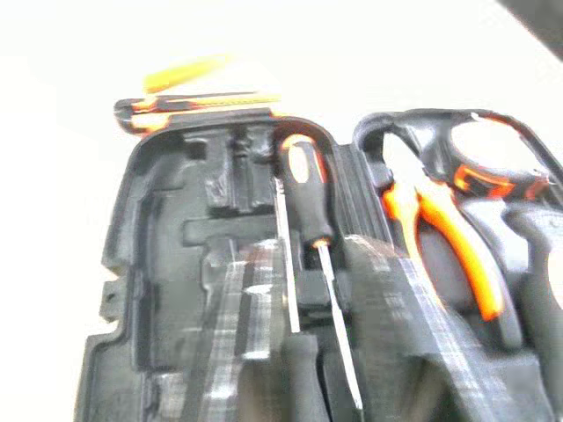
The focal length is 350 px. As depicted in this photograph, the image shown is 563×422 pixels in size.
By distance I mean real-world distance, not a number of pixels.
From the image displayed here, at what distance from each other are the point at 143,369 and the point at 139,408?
0.63 inches

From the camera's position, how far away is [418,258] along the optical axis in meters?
0.19

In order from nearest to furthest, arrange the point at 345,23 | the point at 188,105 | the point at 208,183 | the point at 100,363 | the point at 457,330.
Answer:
the point at 457,330 → the point at 100,363 → the point at 208,183 → the point at 188,105 → the point at 345,23

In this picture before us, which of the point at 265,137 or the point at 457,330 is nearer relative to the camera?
the point at 457,330

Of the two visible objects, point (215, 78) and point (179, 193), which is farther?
point (215, 78)

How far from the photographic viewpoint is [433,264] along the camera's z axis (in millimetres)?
189

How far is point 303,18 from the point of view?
0.36 metres

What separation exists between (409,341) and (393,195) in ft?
0.51

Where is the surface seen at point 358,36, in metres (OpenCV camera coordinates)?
(0.082, -0.177, 0.339)

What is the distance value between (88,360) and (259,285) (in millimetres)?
132

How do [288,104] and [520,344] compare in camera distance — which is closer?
[520,344]

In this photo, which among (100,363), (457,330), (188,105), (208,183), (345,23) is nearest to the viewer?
(457,330)

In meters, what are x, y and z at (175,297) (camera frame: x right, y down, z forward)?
(-0.054, 0.045, 0.187)

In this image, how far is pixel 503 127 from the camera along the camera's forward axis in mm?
232

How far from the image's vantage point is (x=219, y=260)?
194 mm

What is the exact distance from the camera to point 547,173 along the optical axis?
8.26 inches

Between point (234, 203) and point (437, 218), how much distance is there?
120 mm

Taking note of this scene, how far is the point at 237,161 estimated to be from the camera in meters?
0.23

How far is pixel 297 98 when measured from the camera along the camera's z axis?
0.944 feet

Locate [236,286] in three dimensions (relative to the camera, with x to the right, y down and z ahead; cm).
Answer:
(-0.8, 1.4, 6.9)

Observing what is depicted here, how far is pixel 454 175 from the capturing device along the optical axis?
0.22 meters

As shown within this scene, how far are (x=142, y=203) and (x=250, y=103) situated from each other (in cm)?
12.4

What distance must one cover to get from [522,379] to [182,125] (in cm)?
23.3
